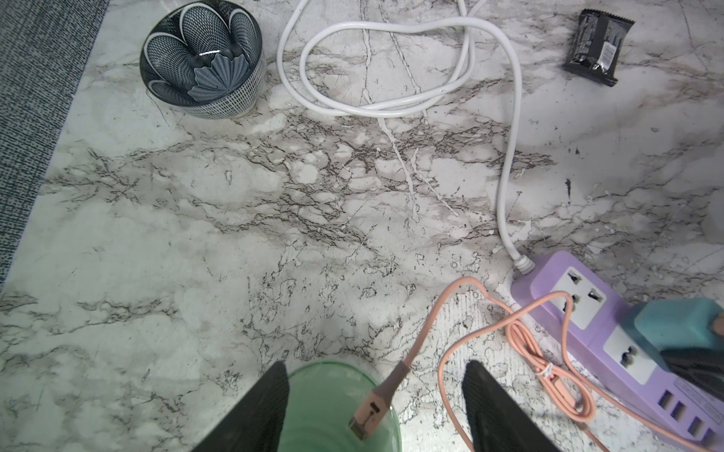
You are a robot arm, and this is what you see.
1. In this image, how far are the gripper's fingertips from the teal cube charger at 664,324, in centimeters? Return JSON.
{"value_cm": 19.3}
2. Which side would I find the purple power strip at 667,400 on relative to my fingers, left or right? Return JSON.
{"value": "right"}
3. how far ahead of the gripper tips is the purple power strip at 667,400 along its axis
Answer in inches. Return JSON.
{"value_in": 1.8}
